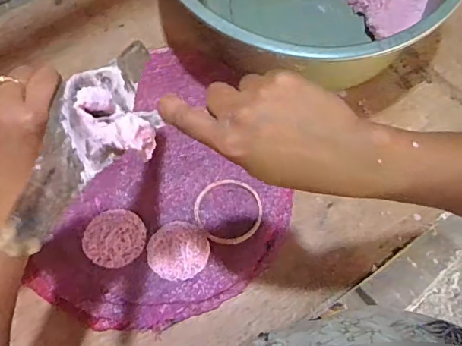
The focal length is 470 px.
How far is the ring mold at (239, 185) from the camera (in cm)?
62.7
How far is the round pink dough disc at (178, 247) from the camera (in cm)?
60.6
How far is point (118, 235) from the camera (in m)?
0.604
